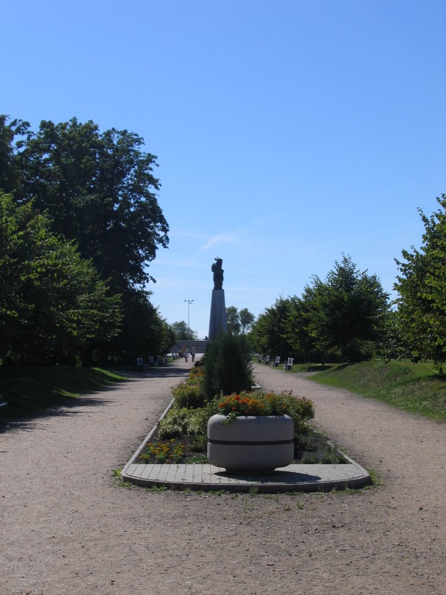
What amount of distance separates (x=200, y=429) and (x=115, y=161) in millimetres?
43660

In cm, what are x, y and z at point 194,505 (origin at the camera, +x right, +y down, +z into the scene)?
(-31, 224, 746)

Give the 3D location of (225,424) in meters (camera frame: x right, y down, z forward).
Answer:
(0.03, 1.62, 8.84)

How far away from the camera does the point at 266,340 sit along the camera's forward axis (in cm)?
6569

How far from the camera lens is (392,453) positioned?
37.3ft

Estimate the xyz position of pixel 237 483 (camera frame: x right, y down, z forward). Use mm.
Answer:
(179, 2242, 8375)

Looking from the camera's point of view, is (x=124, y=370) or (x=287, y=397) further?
(x=124, y=370)

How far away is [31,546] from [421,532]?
11.3 ft

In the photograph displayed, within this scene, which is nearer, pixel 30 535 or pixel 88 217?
pixel 30 535

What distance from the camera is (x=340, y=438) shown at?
13297mm

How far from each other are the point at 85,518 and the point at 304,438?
578 cm

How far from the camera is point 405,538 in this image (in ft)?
19.9

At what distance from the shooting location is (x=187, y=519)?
679cm

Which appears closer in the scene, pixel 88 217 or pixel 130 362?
pixel 88 217

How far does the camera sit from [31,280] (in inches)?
904

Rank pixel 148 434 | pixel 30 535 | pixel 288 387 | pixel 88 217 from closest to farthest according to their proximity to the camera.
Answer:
1. pixel 30 535
2. pixel 148 434
3. pixel 288 387
4. pixel 88 217

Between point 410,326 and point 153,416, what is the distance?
8808 millimetres

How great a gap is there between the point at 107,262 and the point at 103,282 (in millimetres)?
9800

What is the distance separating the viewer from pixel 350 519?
677 centimetres

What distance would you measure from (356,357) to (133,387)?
15.6 meters

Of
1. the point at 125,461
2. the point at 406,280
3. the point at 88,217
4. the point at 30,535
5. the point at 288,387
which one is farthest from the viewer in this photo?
the point at 88,217

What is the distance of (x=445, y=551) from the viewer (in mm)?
5680

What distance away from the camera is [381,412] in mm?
18953
